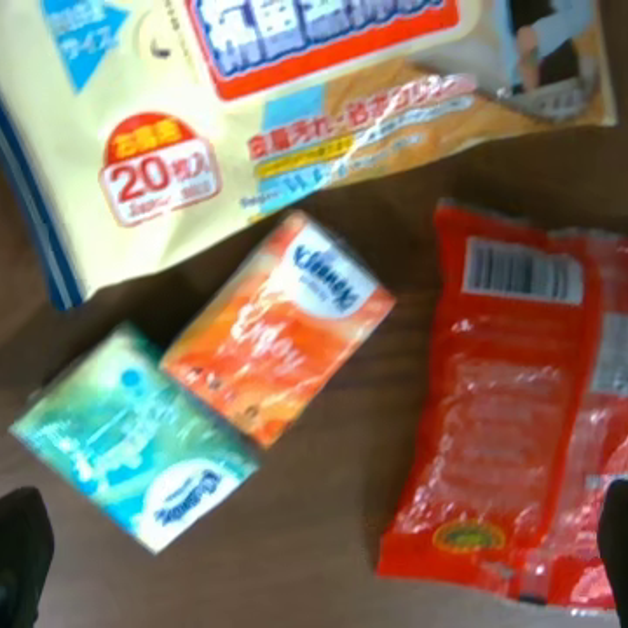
If this image had been mistakenly mirrored left-to-right, on which side of the red snack packet at pixel (x=538, y=410) would the teal tissue pack at pixel (x=138, y=457) appear, right or left?
Right.
From which side of the photo should a sideways-moving cover start so that the red snack packet at pixel (x=538, y=410) stays visible longer than the orange tissue pack at pixel (x=278, y=328), right or left?
Left.
Scanning the image from left to right, is the teal tissue pack at pixel (x=138, y=457) passed before the wipes pack at pixel (x=295, y=122)?
Yes.
